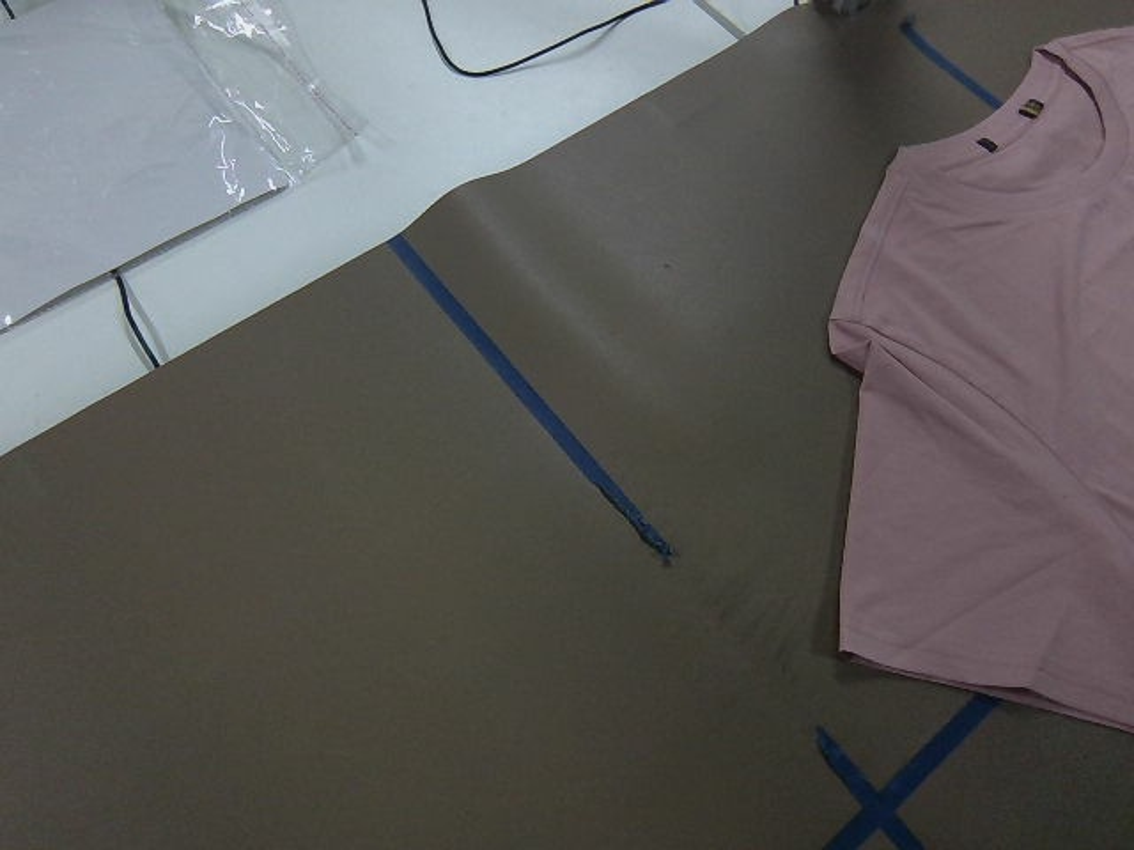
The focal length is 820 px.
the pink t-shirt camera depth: 499 millimetres
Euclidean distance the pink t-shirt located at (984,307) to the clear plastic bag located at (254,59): 607 millimetres
